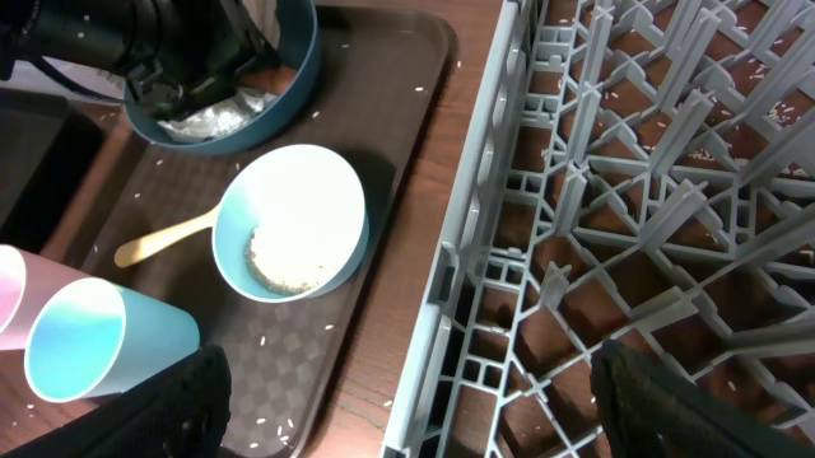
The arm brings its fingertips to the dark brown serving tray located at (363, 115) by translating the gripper 4 cm left, 1 cm up and 30 cm forward.
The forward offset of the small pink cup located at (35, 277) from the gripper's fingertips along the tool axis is 18 cm.
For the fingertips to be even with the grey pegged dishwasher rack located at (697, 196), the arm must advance 11 cm.
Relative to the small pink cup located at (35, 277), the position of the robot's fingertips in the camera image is lower.
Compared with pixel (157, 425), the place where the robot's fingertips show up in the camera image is higher.
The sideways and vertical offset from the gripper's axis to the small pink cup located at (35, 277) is 27 cm left and 9 cm down.
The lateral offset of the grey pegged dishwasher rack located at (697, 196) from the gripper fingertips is 14 cm right.
